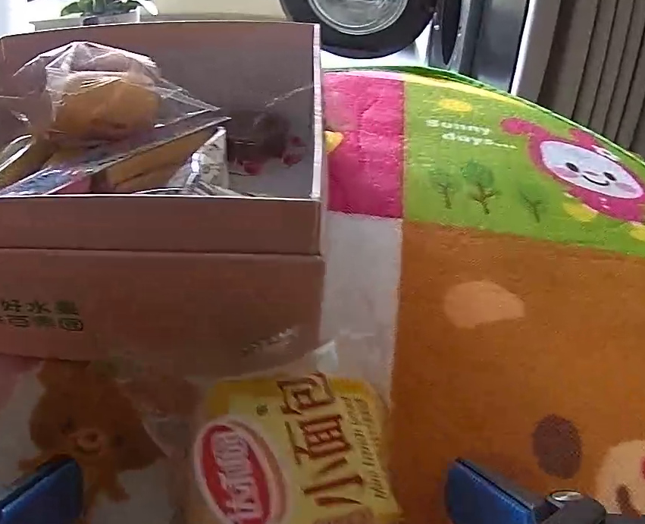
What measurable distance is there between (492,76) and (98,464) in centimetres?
106.6

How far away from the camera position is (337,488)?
114 mm

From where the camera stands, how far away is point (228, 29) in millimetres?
298

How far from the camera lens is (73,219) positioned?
146 mm

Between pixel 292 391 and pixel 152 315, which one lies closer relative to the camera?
pixel 292 391

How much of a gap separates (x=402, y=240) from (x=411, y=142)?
106 mm

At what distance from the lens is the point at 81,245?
5.93 inches

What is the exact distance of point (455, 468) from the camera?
12.3cm

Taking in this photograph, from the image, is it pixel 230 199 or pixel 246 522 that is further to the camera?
pixel 230 199

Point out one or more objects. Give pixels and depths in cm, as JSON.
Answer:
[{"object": "brown cardboard box", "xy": [70, 285], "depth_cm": 15.9}, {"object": "colourful cartoon tablecloth", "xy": [594, 298], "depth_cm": 23.4}, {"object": "yellow-labelled packaged bun", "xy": [299, 489], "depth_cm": 11.4}]

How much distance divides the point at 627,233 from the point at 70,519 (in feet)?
0.96

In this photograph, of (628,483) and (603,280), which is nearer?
(628,483)

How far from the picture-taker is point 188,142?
22.9cm

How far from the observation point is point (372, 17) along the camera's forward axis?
67.69 inches

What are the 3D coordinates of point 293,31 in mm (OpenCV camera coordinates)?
(-13, -130, 299)

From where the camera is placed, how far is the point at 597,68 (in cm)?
77.2

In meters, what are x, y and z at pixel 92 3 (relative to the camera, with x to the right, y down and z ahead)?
(-0.940, -1.132, 2.091)
